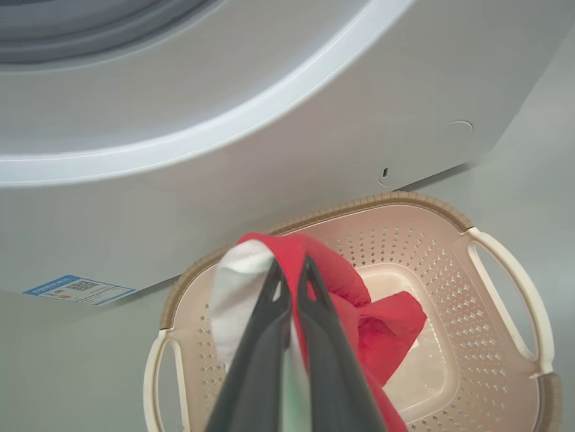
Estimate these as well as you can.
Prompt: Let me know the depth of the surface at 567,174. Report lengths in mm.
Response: Approximately 442 mm.

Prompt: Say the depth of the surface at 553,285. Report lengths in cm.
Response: Approximately 37.4 cm.

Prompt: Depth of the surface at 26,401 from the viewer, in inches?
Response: Approximately 13.0 in.

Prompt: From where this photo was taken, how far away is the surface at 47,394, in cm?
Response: Approximately 33.4 cm.

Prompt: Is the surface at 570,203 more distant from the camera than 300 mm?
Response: Yes.

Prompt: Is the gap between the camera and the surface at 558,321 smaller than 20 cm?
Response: No.

